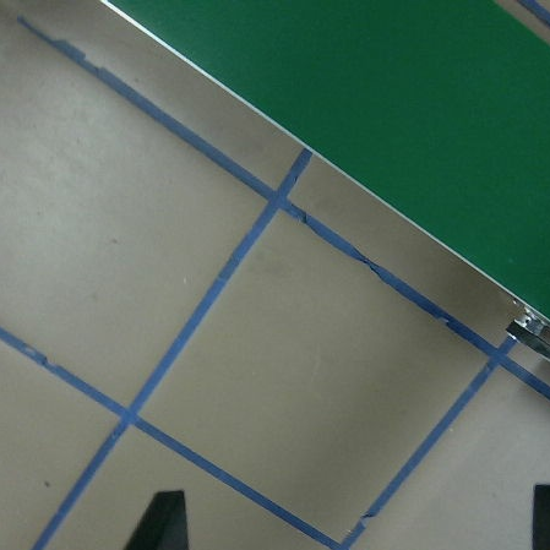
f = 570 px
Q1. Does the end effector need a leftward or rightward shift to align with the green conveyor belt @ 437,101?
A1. Hmm, right.

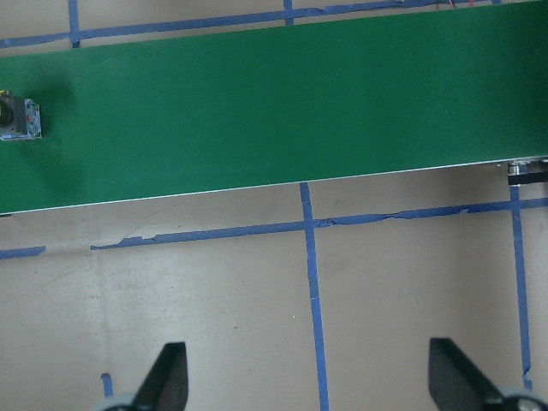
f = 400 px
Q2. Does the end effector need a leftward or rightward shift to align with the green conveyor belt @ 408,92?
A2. Hmm, right.

